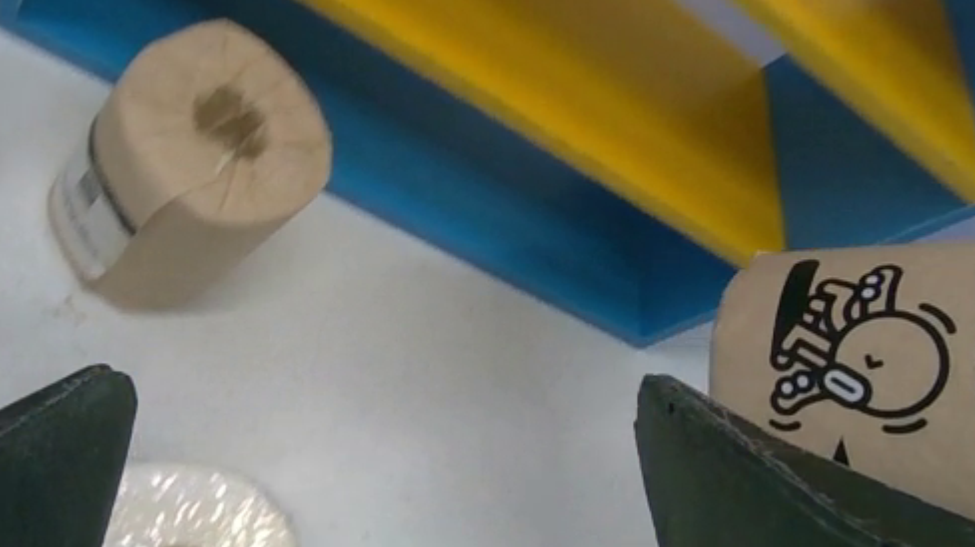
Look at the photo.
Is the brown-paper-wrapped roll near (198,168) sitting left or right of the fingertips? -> Left.
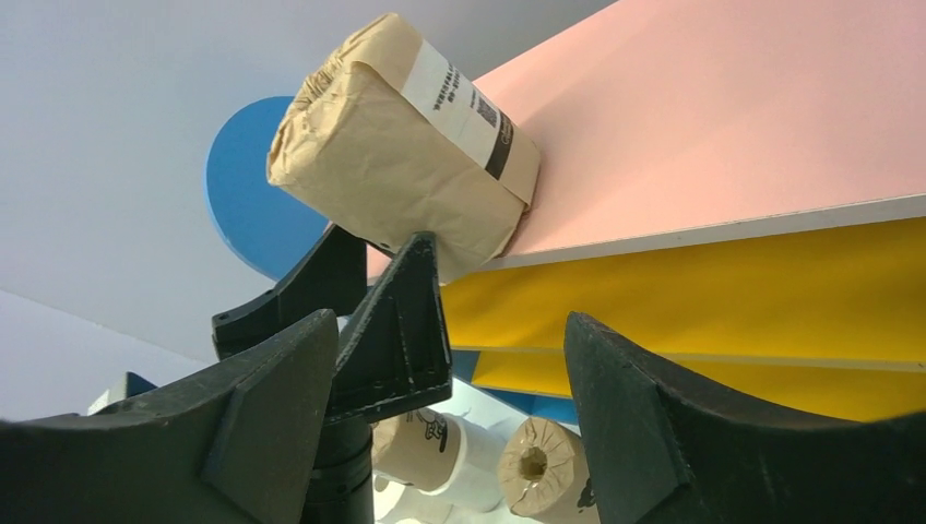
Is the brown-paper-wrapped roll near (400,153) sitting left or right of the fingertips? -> Left.
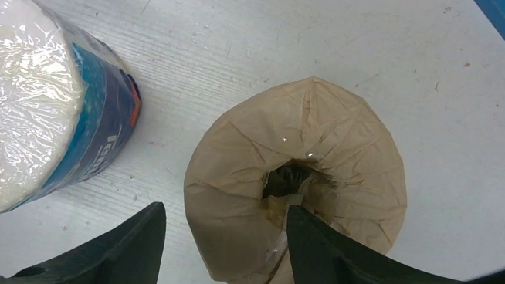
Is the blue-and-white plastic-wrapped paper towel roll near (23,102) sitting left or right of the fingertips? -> Left.
